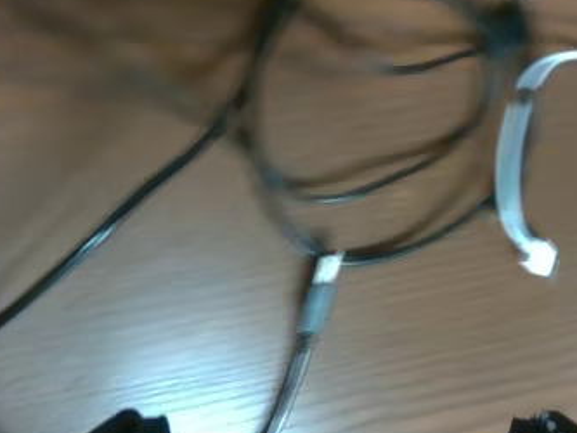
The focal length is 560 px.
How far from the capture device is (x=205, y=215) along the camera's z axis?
0.227m

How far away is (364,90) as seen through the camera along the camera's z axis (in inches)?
9.43

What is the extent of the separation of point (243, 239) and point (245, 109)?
0.052 metres

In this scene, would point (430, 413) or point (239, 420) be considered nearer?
point (239, 420)

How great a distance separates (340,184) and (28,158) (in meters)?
0.118

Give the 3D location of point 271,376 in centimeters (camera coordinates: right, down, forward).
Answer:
(-0.7, 6.8, 23.9)

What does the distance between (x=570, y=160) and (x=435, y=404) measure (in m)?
0.138

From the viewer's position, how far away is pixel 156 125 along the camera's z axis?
22.0cm

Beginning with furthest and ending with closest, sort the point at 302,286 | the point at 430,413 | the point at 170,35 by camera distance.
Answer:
the point at 430,413 > the point at 302,286 > the point at 170,35

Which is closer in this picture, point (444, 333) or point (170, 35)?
point (170, 35)

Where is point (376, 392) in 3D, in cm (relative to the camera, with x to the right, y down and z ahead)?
(4.1, 8.1, 25.2)

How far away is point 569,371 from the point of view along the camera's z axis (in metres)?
0.280

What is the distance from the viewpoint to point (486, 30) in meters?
0.252

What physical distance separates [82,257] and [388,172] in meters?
0.128

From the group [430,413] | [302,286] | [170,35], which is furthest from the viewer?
[430,413]

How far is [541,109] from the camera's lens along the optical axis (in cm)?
26.3

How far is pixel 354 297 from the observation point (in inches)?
9.67

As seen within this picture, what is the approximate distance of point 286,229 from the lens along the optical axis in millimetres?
236

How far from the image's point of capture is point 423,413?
0.259 m

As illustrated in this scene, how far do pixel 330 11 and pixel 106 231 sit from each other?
124 millimetres

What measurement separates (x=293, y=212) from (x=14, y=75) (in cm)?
11.2

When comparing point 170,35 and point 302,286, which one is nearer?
point 170,35

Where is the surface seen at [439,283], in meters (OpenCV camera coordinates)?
(0.070, 0.031, 0.256)
